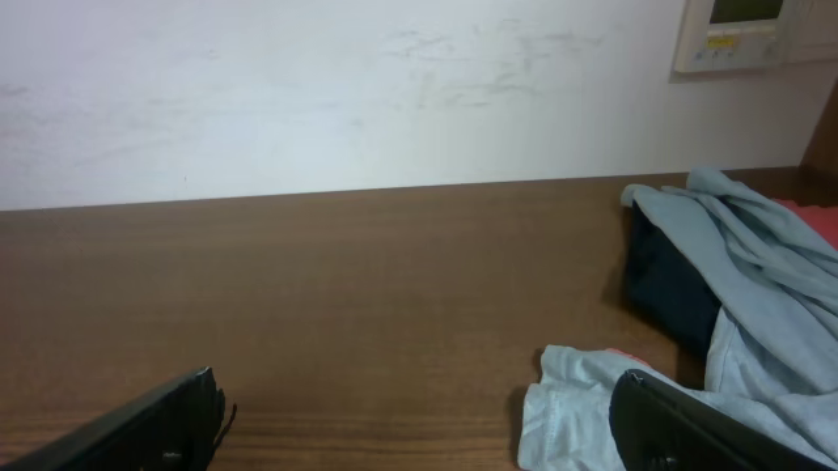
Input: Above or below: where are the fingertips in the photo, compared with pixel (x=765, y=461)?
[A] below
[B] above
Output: [B]
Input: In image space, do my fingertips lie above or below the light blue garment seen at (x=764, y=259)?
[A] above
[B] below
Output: [B]
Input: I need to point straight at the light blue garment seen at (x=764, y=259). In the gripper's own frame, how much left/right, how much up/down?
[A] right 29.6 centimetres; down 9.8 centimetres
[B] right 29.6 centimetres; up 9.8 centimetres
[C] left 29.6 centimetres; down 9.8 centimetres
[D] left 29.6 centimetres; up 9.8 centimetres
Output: [A]
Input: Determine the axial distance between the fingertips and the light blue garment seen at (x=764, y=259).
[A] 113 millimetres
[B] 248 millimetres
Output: [B]
